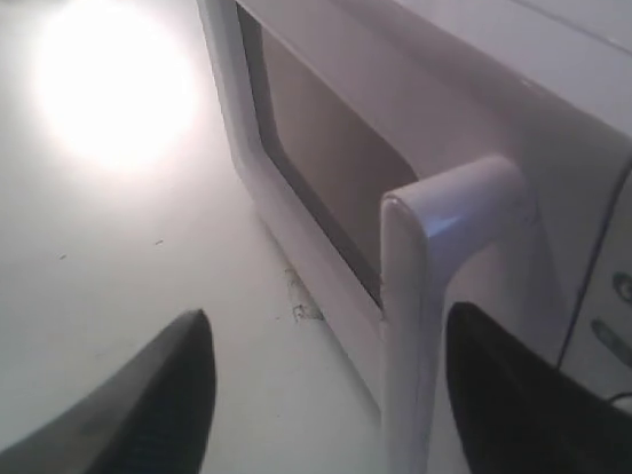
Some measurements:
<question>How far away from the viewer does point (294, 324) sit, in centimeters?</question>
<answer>37.0 cm</answer>
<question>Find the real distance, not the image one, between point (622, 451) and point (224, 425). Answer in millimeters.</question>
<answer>281 mm</answer>
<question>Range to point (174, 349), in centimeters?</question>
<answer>10.1 cm</answer>
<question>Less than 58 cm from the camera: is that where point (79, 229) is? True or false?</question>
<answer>true</answer>
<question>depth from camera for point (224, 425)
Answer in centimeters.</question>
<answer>32.1 cm</answer>
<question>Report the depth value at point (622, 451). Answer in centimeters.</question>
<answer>6.5 cm</answer>
